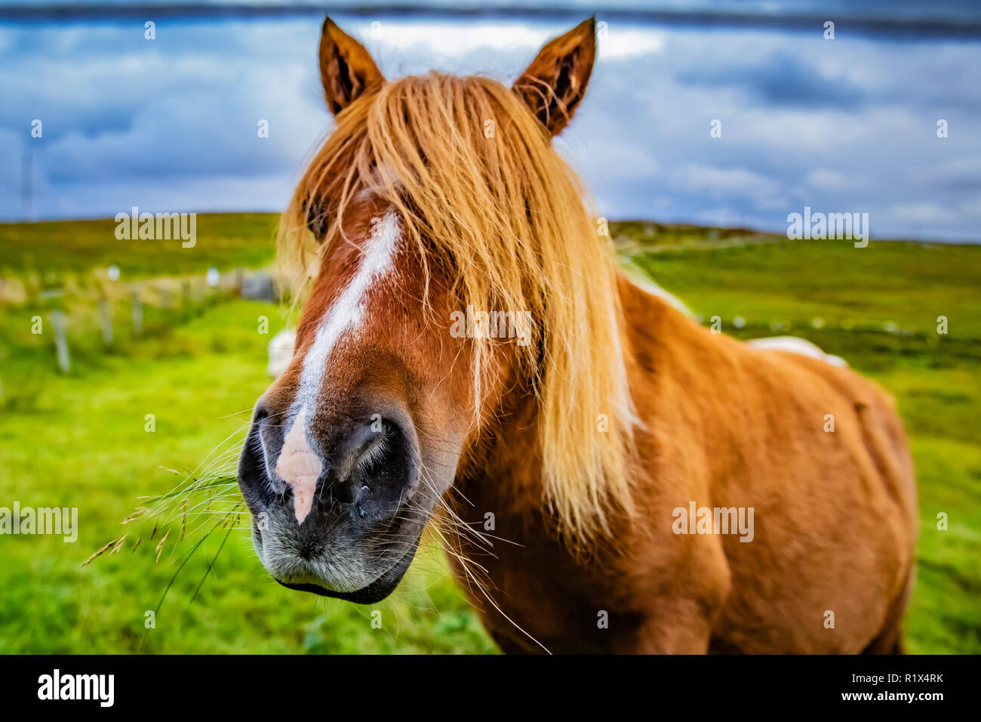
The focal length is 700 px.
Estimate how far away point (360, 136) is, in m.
0.756
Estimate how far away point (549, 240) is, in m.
0.756
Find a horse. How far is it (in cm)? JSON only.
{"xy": [552, 401], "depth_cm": 77.7}
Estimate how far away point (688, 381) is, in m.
0.955
